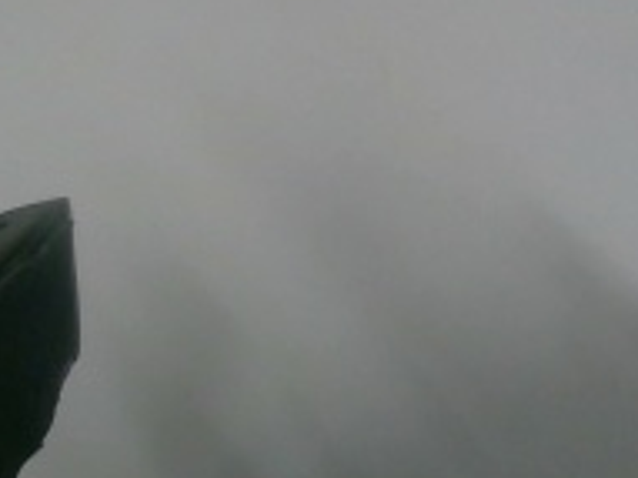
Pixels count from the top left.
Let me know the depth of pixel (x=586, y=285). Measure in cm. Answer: 14cm
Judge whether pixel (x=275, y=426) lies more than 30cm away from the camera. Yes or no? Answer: no
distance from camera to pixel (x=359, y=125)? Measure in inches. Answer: 6in
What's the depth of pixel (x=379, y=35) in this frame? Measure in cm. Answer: 17cm
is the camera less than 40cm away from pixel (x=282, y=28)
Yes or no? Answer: yes
